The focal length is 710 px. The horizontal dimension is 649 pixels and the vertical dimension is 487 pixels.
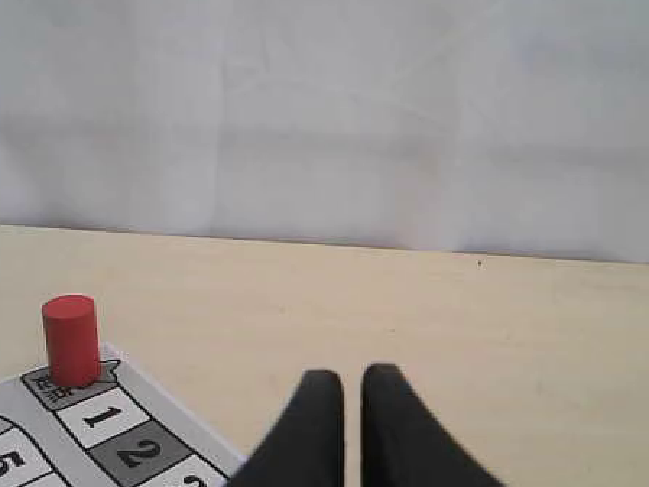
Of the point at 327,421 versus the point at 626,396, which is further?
the point at 626,396

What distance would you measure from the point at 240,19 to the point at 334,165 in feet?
0.534

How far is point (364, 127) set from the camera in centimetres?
69.1

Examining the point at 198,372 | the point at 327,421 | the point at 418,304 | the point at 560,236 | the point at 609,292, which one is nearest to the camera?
the point at 327,421

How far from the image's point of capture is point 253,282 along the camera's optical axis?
65.2 centimetres

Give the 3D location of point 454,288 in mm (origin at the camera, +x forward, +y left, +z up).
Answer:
(660, -121, -42)

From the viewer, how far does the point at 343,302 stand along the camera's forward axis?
623 millimetres

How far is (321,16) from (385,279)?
247 millimetres

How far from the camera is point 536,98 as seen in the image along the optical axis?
67.0 cm

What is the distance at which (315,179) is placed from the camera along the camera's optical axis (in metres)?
0.718

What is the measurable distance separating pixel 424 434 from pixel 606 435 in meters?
0.433

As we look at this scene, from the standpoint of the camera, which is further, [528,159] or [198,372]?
[528,159]

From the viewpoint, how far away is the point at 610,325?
609mm

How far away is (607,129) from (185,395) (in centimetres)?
46.1

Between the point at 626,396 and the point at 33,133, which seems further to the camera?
the point at 33,133

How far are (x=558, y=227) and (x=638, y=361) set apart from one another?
198 mm

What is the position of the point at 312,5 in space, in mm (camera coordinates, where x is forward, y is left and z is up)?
(644, 10, 214)

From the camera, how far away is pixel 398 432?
91 mm

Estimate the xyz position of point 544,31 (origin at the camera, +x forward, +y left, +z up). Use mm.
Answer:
(644, -196, 190)

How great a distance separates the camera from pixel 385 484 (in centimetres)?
8.6

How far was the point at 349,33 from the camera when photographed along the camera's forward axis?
653 millimetres

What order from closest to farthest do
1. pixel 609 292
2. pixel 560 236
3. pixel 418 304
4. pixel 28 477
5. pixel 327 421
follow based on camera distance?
pixel 327 421
pixel 28 477
pixel 418 304
pixel 609 292
pixel 560 236

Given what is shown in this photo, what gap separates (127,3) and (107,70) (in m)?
0.066
